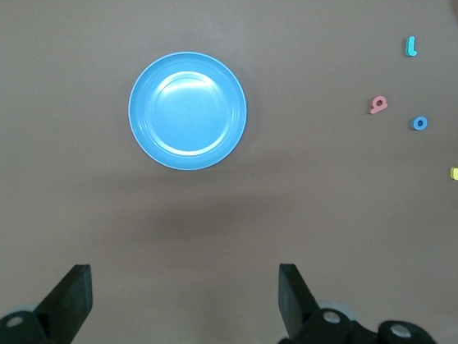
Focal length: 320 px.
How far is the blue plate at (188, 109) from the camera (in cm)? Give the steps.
True span ~ 19.7 cm
Opposite edges: (187, 52), (187, 169)
Span in pixels = 169 - 52 = 117 px
Distance = focal length * true span / span in pixels = 320 * 19.7 / 117 = 53.9 cm
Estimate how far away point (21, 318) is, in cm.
10.4
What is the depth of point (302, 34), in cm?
53.9
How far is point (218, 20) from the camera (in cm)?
53.2
